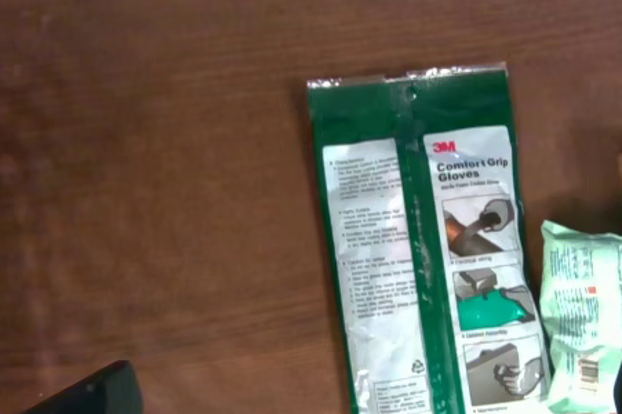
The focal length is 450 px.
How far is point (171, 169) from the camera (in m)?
0.312
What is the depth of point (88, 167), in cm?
31.0
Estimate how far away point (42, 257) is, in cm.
30.2
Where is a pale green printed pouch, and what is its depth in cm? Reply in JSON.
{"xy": [607, 291], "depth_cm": 27.4}
